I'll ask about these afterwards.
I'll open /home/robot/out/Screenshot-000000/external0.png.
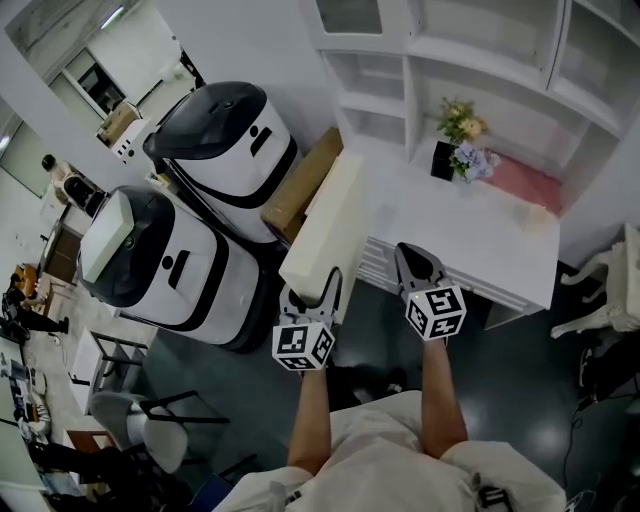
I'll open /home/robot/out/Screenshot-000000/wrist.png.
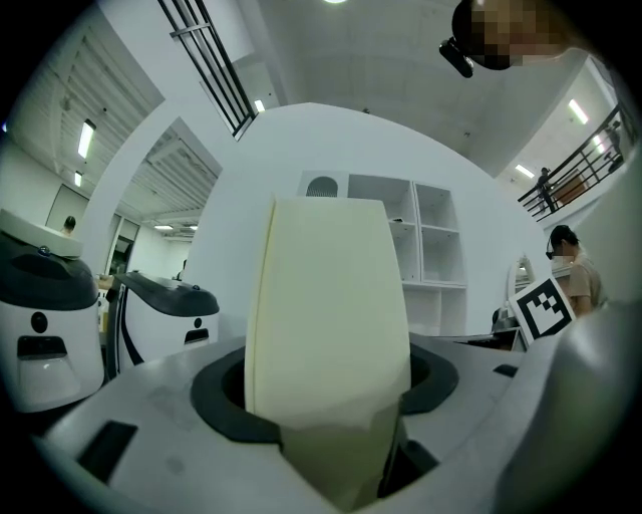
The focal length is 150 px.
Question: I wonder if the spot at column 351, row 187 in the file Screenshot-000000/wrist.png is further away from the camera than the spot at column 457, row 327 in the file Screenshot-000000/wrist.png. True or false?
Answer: True

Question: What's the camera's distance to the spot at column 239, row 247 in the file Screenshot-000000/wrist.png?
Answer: 43.1 in

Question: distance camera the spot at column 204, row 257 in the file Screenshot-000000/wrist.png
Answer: 44.1 in

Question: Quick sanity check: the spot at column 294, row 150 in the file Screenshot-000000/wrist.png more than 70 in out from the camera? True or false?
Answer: False

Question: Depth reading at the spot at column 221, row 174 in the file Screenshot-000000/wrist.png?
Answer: 55.1 in

